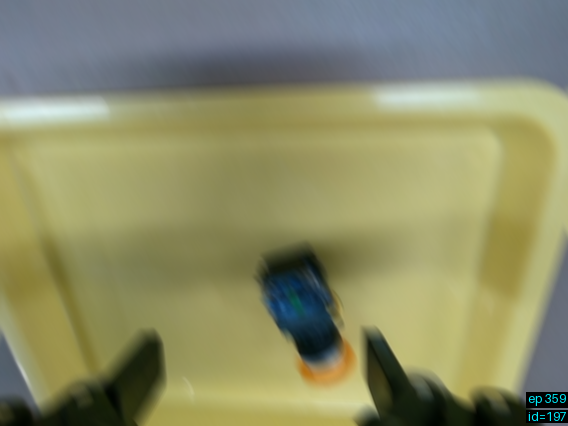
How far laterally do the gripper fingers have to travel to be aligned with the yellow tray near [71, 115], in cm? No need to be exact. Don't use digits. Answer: left nine centimetres
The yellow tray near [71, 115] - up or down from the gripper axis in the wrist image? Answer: up
